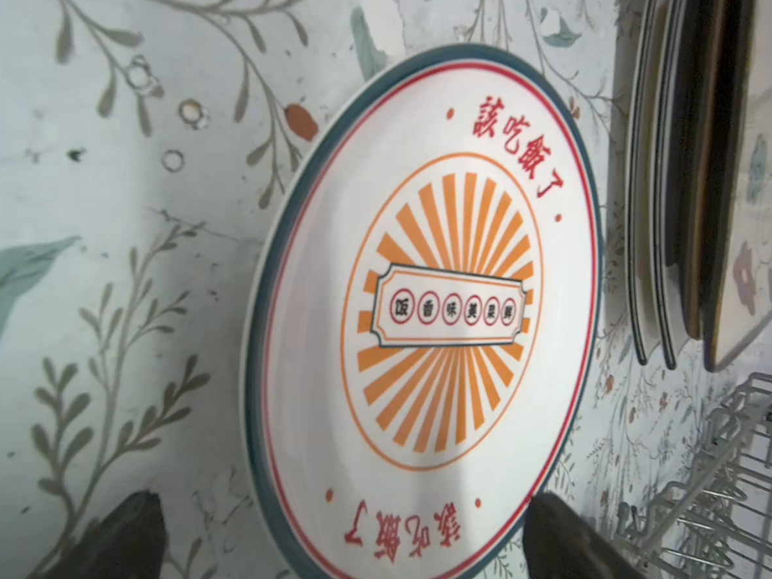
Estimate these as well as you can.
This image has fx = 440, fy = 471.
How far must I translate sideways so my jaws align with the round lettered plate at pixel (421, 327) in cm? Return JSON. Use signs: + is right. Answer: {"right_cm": 2.9}
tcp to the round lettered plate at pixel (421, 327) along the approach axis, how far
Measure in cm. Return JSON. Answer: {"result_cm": 6.7}
